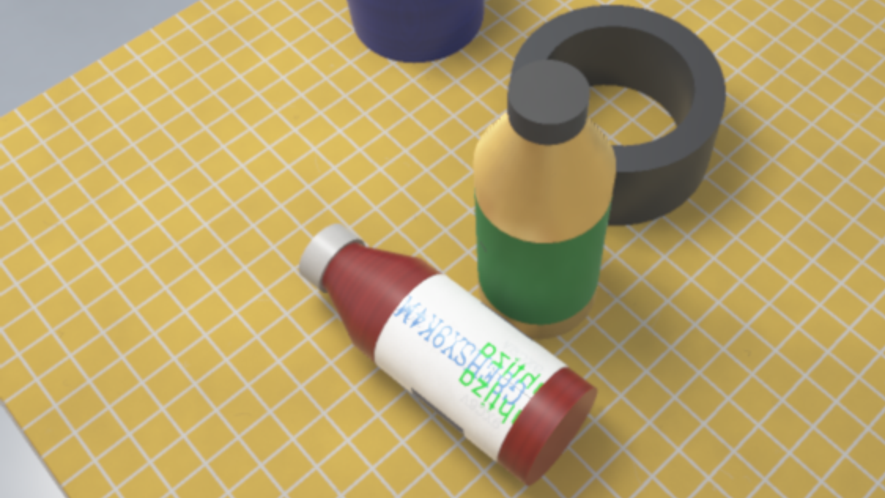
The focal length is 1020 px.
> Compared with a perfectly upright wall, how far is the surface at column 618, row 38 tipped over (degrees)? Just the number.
0
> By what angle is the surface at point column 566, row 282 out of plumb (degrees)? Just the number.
0
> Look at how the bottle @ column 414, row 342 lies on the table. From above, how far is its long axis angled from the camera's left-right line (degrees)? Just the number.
41
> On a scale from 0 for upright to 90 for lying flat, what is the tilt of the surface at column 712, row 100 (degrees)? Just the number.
90
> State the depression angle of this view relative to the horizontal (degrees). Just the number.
60
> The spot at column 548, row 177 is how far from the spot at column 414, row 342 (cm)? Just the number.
10
